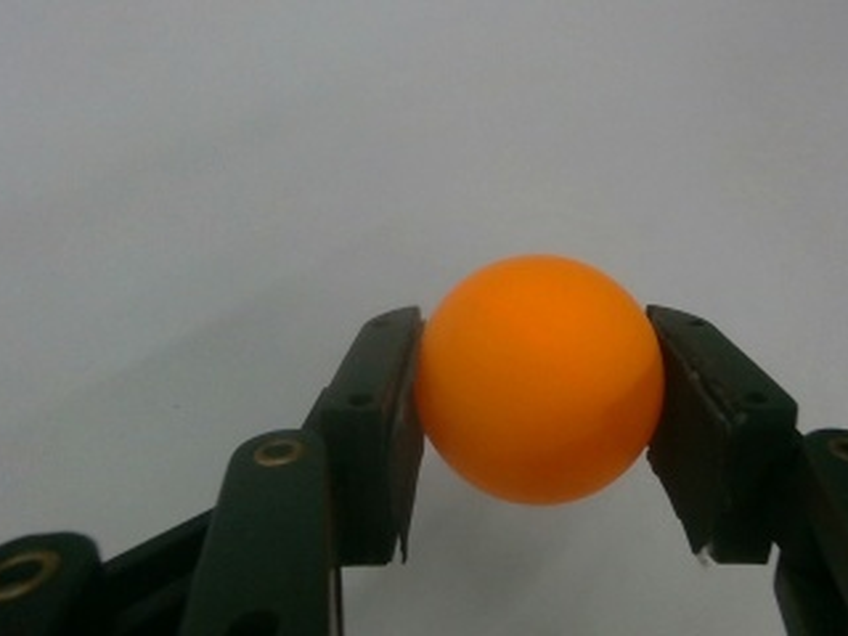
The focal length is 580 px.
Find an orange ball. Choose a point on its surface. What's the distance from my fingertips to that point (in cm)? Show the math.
Where the fingertips would meet: pixel (526, 356), depth ≈ 11.4 cm
Orange ball: pixel (541, 364), depth ≈ 6.9 cm
Forward = object depth - fingertip depth = 6.9 - 11.4 = -4.5 cm
Right of the fingertips ≈ -0.2 cm
Down from the fingertips ≈ -0.2 cm
Total distance = √(forward² + right² + down²) = √((-4.5)² + (-0.2)² + (-0.2)²) = 4.5 cm
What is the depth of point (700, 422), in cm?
7.0
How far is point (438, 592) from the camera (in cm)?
13.9
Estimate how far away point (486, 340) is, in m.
0.071
